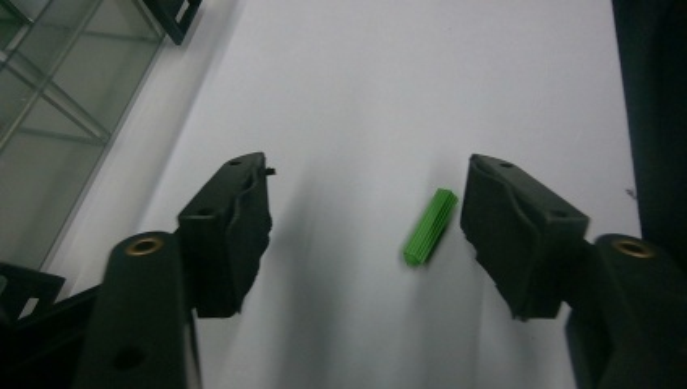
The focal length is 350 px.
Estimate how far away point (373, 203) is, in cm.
11.3
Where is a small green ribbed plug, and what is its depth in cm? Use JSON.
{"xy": [430, 227], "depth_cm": 10.7}
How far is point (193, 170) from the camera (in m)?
0.120
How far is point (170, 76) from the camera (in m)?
0.136
